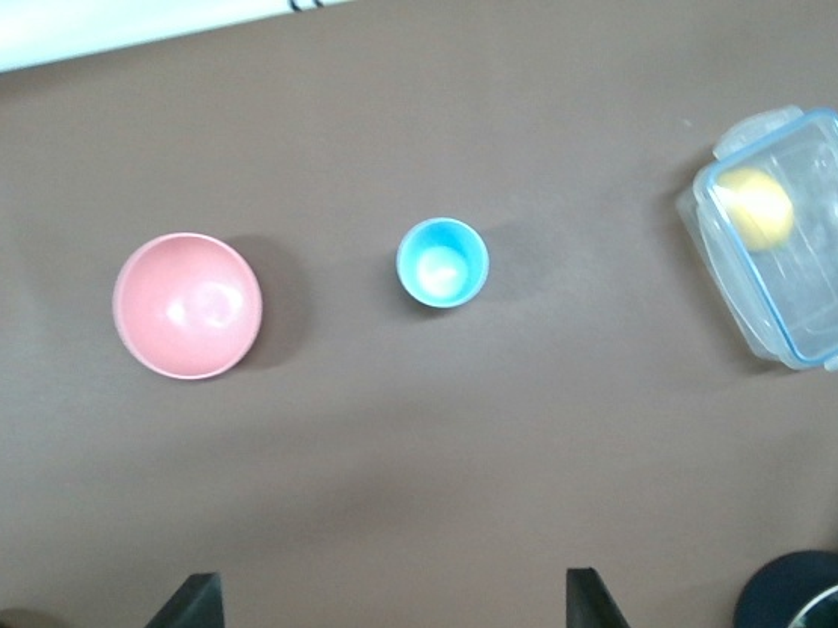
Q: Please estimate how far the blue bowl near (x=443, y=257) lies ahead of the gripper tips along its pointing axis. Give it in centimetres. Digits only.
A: 42.2
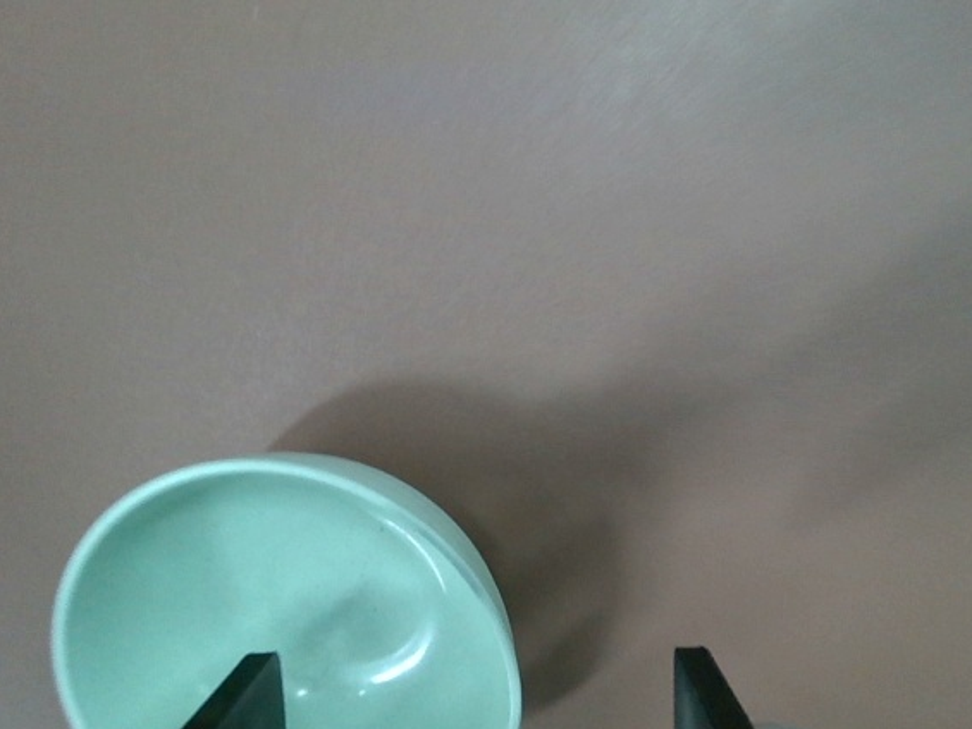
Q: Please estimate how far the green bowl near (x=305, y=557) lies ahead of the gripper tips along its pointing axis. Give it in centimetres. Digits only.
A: 4.8
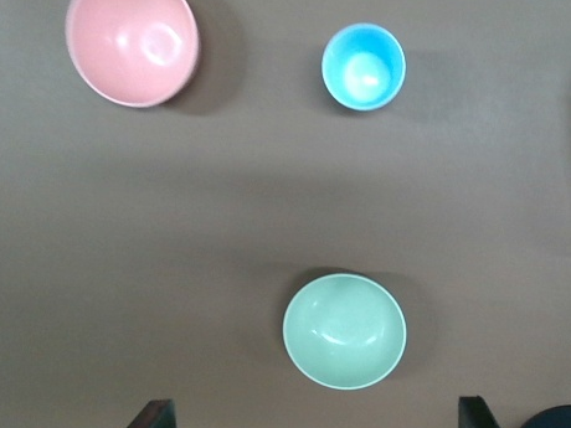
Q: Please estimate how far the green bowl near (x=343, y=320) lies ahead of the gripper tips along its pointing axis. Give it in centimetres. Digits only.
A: 39.8
